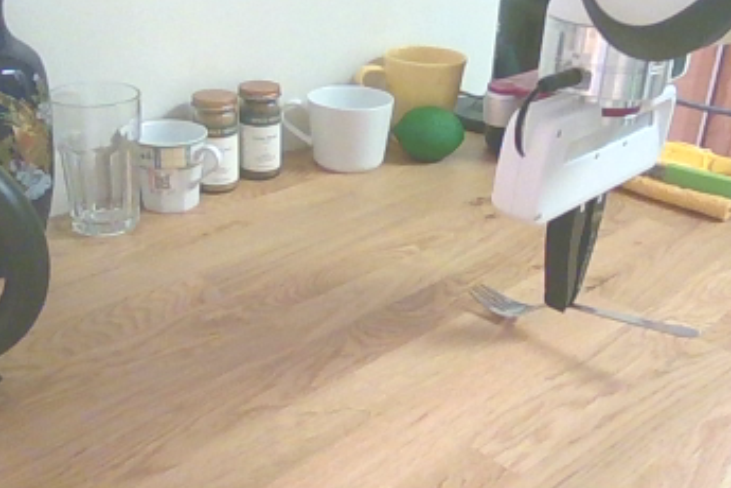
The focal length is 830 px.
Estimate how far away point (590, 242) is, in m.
0.637
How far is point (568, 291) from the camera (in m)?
0.637
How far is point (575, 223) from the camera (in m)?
0.606
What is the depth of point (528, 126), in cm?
52.4
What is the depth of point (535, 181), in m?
0.529
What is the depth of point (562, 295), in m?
0.644
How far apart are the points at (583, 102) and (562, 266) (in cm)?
14.1
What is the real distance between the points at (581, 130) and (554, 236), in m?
0.103
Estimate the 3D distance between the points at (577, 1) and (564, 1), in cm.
1.1
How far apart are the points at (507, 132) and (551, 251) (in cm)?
13.3
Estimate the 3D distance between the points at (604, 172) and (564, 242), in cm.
6.0
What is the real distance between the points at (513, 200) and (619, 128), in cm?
11.9
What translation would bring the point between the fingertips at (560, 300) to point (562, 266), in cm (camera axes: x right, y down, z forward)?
-0.5, -2.8, -2.6
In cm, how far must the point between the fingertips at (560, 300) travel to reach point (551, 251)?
4.8
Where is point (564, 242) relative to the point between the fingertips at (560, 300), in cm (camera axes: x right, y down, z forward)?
-0.6, -4.6, -3.7
